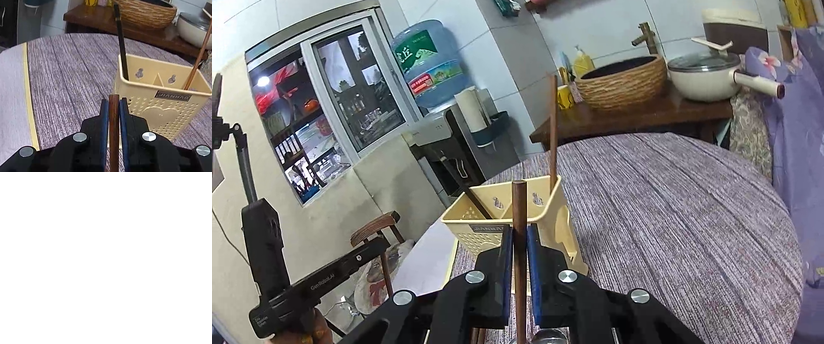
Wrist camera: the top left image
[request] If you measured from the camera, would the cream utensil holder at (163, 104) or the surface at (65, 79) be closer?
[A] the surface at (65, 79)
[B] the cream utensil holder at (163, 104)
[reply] [B]
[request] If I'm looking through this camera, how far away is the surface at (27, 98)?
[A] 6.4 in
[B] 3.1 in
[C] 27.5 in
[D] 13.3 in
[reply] [D]
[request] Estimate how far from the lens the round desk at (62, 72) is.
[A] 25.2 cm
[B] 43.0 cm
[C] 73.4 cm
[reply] [B]
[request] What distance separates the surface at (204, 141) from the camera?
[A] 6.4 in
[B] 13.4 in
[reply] [B]
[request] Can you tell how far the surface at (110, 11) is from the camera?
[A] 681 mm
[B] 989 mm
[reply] [B]
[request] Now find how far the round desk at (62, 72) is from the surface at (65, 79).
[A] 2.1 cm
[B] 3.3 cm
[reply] [A]
